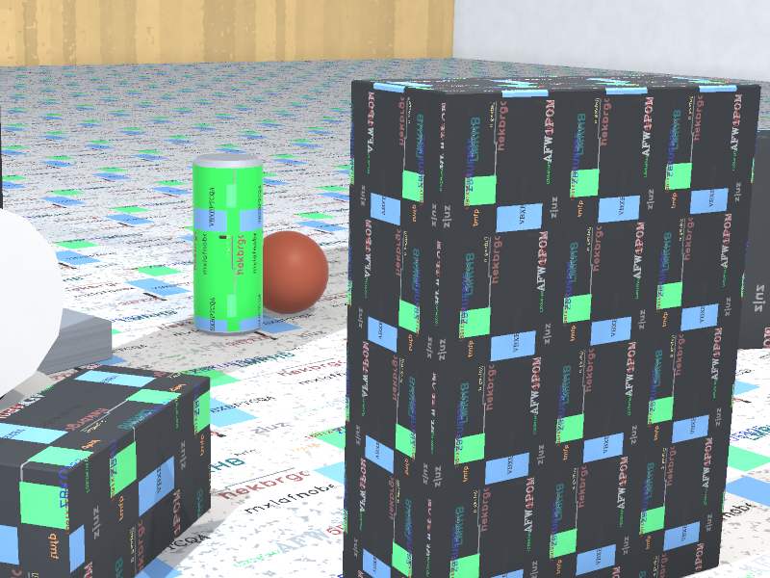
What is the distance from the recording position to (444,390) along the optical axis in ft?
1.611

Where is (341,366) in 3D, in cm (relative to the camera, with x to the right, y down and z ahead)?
(-3.1, 5.5, 90.6)

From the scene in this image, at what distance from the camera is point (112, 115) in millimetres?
2644

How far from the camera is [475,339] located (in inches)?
19.46

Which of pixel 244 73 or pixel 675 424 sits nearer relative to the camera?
pixel 675 424

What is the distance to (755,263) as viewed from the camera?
0.963m

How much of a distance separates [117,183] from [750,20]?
10.409ft

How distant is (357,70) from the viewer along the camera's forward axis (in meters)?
4.362

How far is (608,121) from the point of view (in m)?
0.508

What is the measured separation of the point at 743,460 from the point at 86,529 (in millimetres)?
392

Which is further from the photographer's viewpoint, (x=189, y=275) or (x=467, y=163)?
(x=189, y=275)

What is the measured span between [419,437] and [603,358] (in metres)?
0.088

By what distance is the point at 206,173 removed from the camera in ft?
3.114

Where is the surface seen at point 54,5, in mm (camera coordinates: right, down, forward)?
(-1081, -926, 4199)

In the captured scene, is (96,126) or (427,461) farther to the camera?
(96,126)

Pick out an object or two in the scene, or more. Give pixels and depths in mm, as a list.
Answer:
- can (227, 244): 958 mm
- ball (293, 272): 1013 mm

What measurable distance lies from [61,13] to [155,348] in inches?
138.91

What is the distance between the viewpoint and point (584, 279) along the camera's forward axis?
20.39 inches
